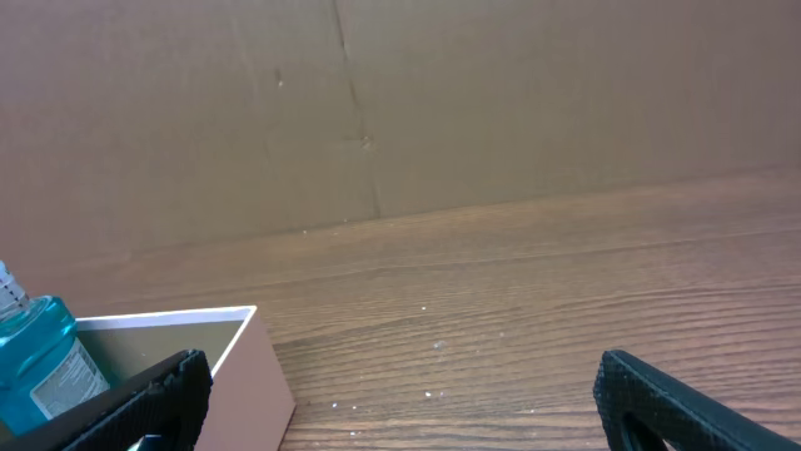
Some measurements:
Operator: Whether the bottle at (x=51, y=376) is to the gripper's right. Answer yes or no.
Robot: No.
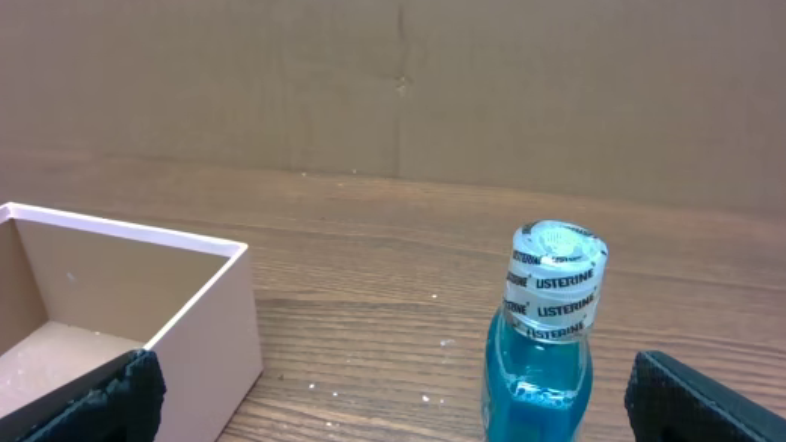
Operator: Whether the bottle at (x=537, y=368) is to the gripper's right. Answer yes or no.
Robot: Yes.
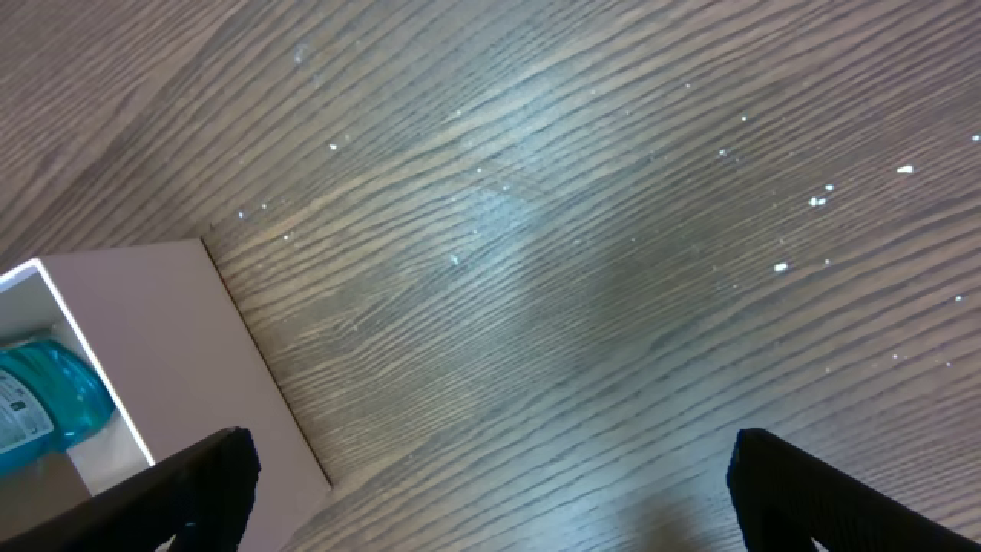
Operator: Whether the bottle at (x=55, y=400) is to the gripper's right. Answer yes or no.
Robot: No.
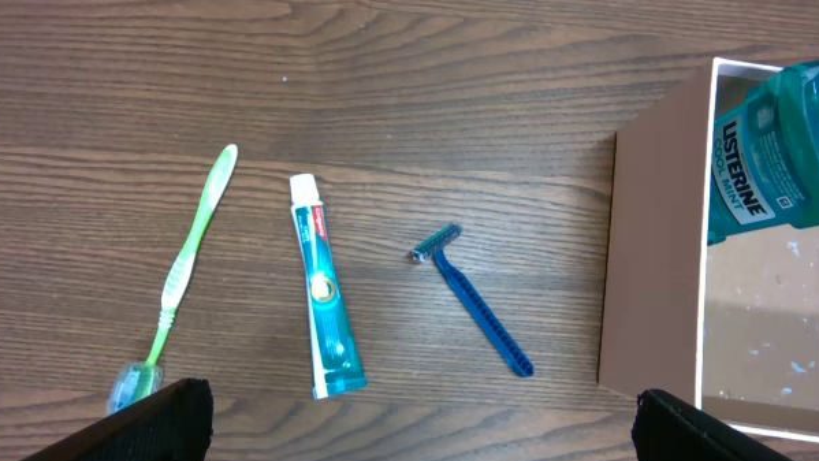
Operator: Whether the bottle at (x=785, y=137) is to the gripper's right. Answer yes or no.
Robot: Yes.
